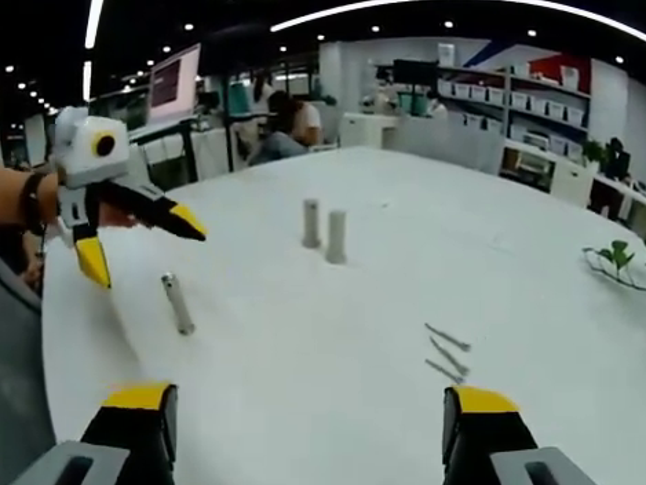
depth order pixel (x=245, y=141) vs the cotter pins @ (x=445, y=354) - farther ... Pixel (x=245, y=141)
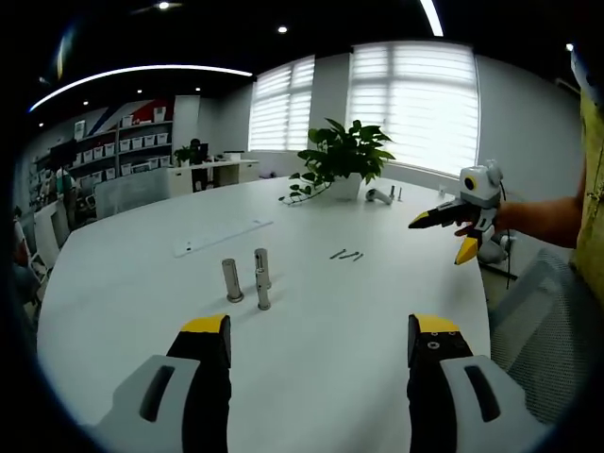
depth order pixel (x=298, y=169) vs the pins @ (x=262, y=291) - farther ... Pixel (x=298, y=169)
